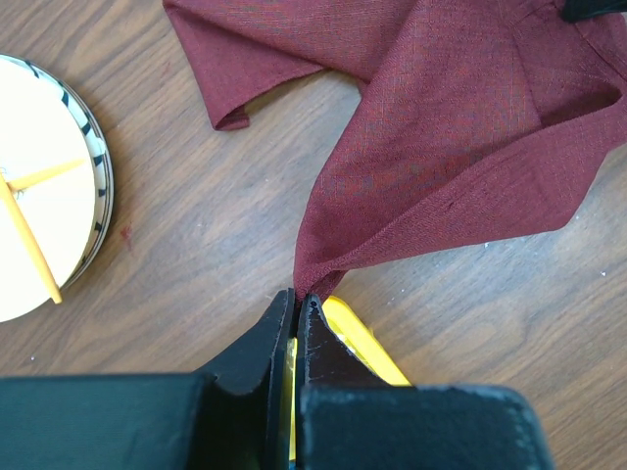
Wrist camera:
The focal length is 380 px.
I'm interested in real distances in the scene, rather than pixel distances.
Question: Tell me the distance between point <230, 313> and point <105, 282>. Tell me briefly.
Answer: Looks like 10.8 cm.

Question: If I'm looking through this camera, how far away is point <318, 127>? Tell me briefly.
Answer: Maybe 29.2 cm.

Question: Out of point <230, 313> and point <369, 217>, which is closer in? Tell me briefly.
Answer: Point <369, 217>.

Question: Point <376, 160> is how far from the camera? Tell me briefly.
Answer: Looks like 25.5 cm.

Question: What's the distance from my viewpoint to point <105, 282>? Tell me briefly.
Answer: Approximately 31.2 cm.

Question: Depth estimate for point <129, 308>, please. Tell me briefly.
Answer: Roughly 31.2 cm from the viewpoint.

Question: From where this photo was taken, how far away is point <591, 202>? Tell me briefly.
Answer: Around 28.0 cm.

